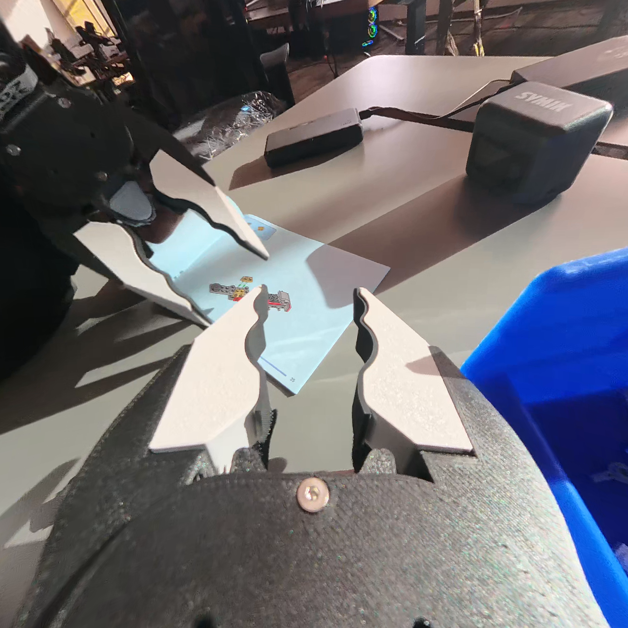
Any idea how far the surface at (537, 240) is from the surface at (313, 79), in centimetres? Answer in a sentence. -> The distance of the surface at (537, 240) from the surface at (313, 79) is about 379.6 cm.
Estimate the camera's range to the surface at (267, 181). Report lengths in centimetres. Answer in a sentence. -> The z-distance from the camera to the surface at (267, 181) is 34.7 cm.
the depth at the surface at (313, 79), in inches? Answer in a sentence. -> Measured from the camera, the surface at (313, 79) is 116.9 in away.
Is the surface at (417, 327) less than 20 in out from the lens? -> yes
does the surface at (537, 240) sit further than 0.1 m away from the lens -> yes
